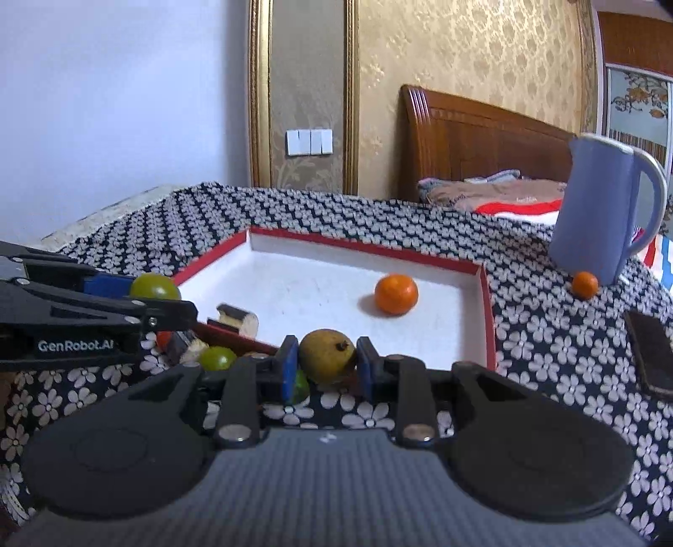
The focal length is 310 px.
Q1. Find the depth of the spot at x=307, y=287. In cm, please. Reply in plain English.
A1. Along the camera's viewing axis, the spot at x=307, y=287 is 36.4 centimeters out.

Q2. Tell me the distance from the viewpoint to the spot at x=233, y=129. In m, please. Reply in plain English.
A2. The distance between the lens and the spot at x=233, y=129 is 1.047 meters.

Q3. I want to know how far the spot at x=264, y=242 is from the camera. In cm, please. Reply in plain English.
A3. The range from the camera to the spot at x=264, y=242 is 43.4 centimeters.

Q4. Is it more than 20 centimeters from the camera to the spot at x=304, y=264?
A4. yes

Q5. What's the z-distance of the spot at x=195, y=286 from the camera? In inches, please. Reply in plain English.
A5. The estimated depth of the spot at x=195, y=286 from the camera is 13.7 inches.

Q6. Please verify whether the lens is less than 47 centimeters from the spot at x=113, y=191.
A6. no

